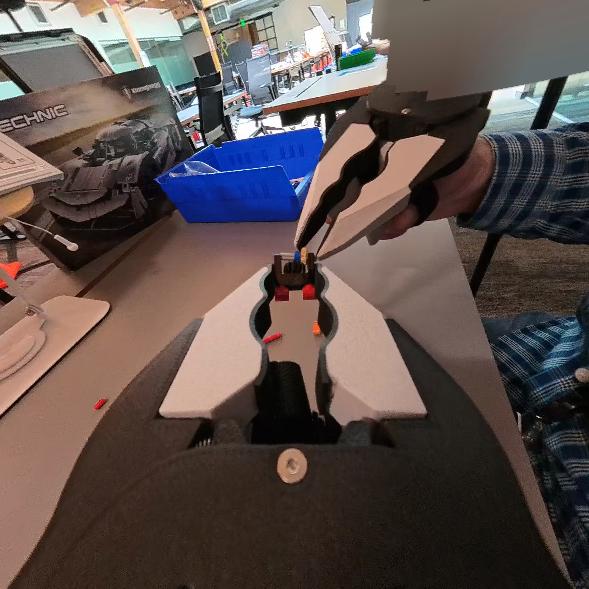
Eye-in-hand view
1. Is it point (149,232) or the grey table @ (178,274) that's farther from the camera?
That's point (149,232).
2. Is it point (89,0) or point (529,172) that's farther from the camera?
That's point (89,0).
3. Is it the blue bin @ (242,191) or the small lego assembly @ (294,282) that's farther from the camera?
That's the blue bin.
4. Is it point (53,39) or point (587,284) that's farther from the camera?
That's point (587,284).
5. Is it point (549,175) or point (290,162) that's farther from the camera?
That's point (290,162).
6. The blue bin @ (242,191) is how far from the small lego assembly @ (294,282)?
They're about 0.356 m apart.
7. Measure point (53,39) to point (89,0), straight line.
Close to 7.417 m.
